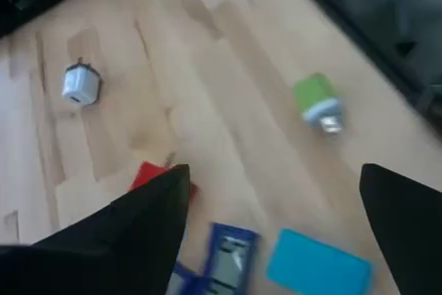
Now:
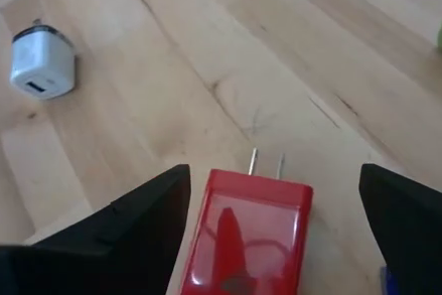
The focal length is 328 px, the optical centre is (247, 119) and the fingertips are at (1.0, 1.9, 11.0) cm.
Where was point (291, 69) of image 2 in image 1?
[213, 105]
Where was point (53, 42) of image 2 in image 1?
[87, 75]
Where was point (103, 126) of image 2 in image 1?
[107, 126]
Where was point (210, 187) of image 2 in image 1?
[140, 171]
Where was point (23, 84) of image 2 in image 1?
[68, 97]
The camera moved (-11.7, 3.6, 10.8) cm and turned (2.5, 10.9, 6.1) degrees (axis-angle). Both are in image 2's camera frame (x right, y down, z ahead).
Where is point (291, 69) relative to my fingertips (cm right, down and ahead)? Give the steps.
Match in image 1: (213, 105)
Lens distortion: small
Without the rotation = (213, 105) rotated by (-2.5, -10.9, -6.1) degrees = (147, 126)
Disparity in x = 147 - 291 = -144 px
Pixels from centre = 147 - 247 = -100 px
Depth = (focal length · move right - pixels from centre · move ahead) / disparity = (328 · (-11.7) - (-100) · 10.8) / (-144) = (-3837.6 - (-1080)) / (-144) = -2757.6 / (-144) = 19.1 cm
Right of the camera = (x - centre x) · depth / focal length = (291 - 247) · 19.1 / 328 = 2.6 cm
Down from the camera = (y - centre y) · depth / focal length = (69 - 119) · 19.1 / 328 = -2.9 cm
Offset = (right, down, depth) - fingertips = (2.6, -2.9, 19.1) - (1.0, 1.9, 11.0) = (1.6, -4.8, 8.1) cm
Between the fingers? no
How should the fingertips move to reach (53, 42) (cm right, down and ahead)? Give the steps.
Match in image 1: (87, 75)
Lens distortion: small
Without the rotation = (87, 75) rotated by (-2.5, -10.9, -6.1) degrees = (-2, 108)
Disparity in y = 108 - 42 = 66 px
Pixels from centre = 108 - 119 = -11 px
Depth = (focal length · move down - pixels from centre · move ahead) / disparity = (328 · 3.6 - (-11) · 10.8) / 66 = (1180.8 - (-118.8)) / 66 = 1299.6 / 66 = 19.7 cm
Right of the camera ≈ -11.8 cm
Down from the camera ≈ -4.6 cm
Offset = (right, down, depth) - fingertips = (-11.8, -4.6, 19.7) - (1.0, 1.9, 11.0) = (-12.8, -6.5, 8.7) cm
Between the fingers? no
